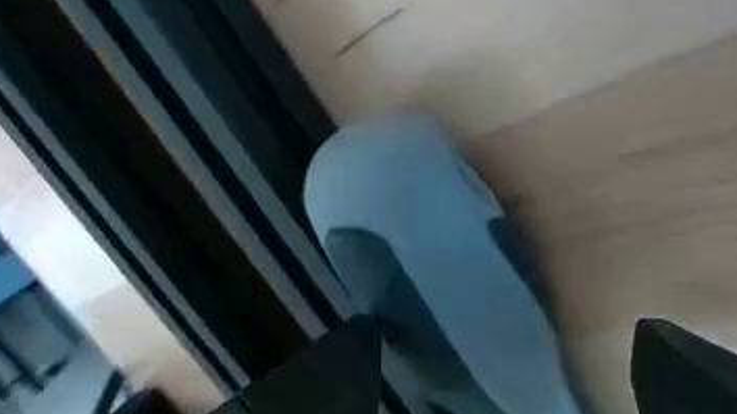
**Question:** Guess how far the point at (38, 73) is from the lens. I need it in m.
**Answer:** I'd estimate 0.145m.

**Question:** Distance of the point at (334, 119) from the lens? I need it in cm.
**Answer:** Around 12.4cm.

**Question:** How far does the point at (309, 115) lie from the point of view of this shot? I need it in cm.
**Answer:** Maybe 12.3cm.

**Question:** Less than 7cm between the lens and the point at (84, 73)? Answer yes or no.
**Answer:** no

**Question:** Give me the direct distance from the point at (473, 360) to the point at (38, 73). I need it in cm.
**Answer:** They're about 10.7cm apart.

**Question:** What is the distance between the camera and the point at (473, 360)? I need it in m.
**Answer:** 0.105m from the camera.

